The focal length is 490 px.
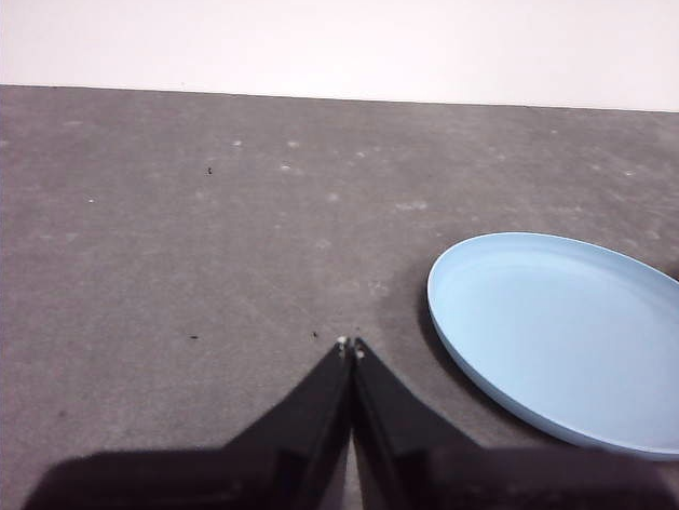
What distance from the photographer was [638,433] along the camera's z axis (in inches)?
10.31

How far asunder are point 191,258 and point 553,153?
499 mm

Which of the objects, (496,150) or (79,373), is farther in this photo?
(496,150)

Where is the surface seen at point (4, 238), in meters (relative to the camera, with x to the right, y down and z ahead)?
(-0.245, -0.012, 0.367)

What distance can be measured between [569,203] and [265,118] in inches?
15.40

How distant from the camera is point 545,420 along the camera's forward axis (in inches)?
9.49

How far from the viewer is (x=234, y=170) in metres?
0.510

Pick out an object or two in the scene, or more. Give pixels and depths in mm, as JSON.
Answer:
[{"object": "plate", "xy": [569, 332], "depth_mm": 332}]

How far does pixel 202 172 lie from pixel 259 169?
5.8 cm

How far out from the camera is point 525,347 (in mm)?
316

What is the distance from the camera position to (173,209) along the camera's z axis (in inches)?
16.90

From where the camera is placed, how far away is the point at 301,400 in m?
0.096

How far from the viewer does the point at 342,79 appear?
75.4cm

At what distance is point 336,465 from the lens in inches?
4.00

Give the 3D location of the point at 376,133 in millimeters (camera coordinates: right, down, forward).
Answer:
(49, -161, 648)

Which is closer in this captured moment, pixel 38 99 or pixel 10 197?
pixel 10 197

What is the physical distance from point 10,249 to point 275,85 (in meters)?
0.479

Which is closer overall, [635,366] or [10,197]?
[635,366]
